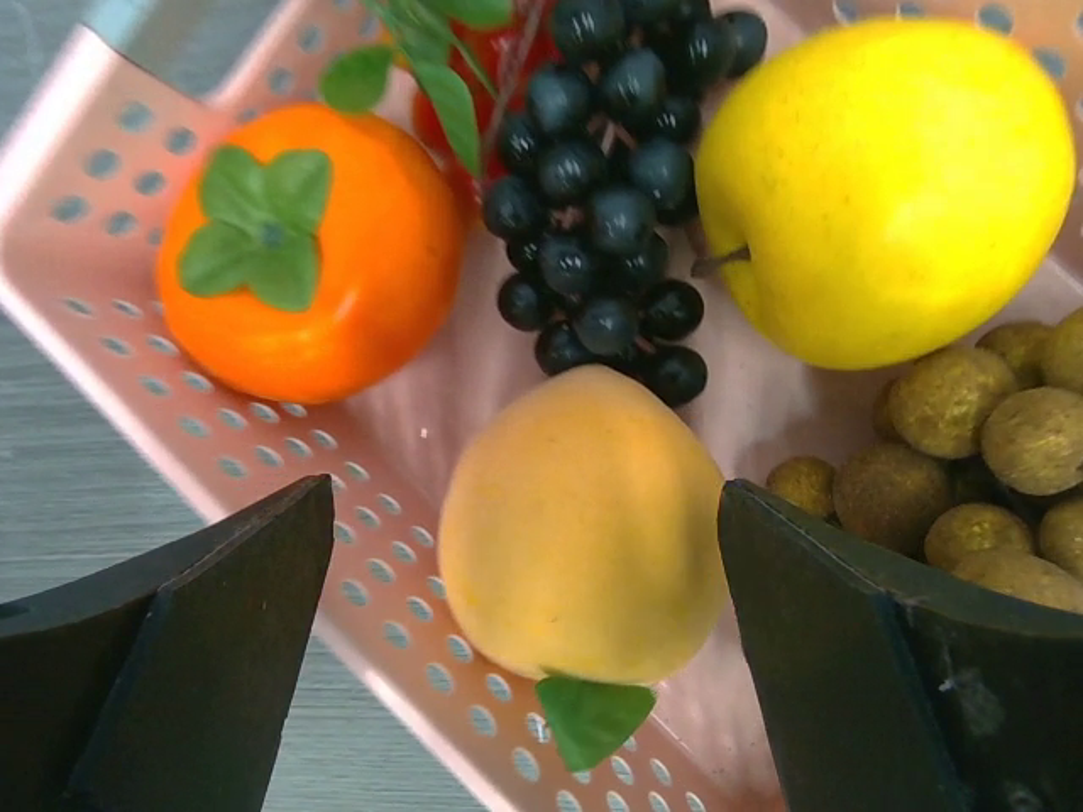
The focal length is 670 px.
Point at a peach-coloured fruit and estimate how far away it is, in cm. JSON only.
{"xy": [582, 526], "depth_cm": 14.7}
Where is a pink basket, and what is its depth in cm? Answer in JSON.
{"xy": [102, 176], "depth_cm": 16.1}
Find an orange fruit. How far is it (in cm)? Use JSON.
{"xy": [305, 252], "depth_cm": 16.8}
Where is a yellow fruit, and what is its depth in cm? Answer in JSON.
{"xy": [880, 185], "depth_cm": 13.3}
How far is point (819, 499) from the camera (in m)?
0.18
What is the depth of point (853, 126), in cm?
13.4
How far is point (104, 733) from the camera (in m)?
0.07
